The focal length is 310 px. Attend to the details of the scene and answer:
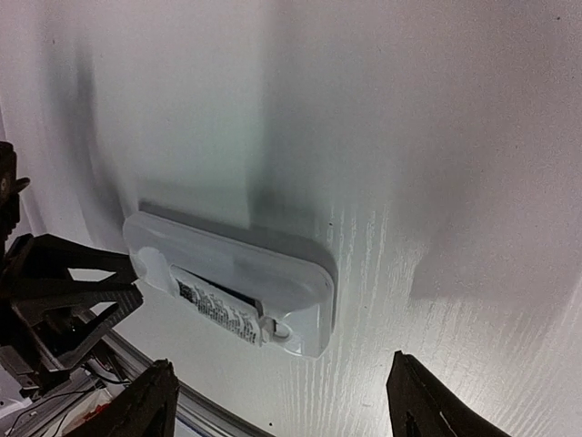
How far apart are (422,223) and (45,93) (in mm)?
325

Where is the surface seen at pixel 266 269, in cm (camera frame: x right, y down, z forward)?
(-0.7, 2.0, 12.5)

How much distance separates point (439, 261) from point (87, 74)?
23.0 cm

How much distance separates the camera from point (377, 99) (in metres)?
0.089

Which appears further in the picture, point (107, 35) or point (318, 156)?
point (107, 35)

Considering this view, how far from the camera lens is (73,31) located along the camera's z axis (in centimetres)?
16.2

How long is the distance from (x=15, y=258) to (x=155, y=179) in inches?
4.71

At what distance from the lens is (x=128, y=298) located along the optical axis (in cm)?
17.2

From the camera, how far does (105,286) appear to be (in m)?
0.164

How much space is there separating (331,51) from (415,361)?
0.102m

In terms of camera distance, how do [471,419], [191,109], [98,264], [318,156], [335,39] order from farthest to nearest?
[98,264]
[191,109]
[318,156]
[335,39]
[471,419]

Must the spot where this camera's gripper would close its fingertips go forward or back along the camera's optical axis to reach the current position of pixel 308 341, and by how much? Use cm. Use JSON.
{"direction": "forward", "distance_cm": 2.8}

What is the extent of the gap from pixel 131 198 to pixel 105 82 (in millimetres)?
77

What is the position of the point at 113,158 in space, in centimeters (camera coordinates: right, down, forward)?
(-11.3, -4.0, 18.3)

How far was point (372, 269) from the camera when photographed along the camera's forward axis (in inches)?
4.47

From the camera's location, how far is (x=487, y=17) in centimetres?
6.1

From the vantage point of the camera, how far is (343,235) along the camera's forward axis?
4.52 inches

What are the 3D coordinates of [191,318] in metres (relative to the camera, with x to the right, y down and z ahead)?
(-0.065, 0.069, 0.206)

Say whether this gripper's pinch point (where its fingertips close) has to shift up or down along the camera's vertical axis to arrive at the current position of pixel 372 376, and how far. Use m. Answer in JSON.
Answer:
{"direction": "down", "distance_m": 0.025}

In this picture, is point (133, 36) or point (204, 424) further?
point (204, 424)

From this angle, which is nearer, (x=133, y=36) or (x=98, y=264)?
(x=133, y=36)

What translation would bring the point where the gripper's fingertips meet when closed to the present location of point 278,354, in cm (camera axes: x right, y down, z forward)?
(-0.3, 2.5, 7.5)

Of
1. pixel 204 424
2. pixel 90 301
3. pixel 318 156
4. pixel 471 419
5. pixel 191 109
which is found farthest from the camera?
pixel 204 424

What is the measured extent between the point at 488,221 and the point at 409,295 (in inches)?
1.63

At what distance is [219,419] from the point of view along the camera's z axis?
0.877ft

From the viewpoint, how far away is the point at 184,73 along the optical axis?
12.4cm

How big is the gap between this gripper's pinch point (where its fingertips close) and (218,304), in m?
0.052
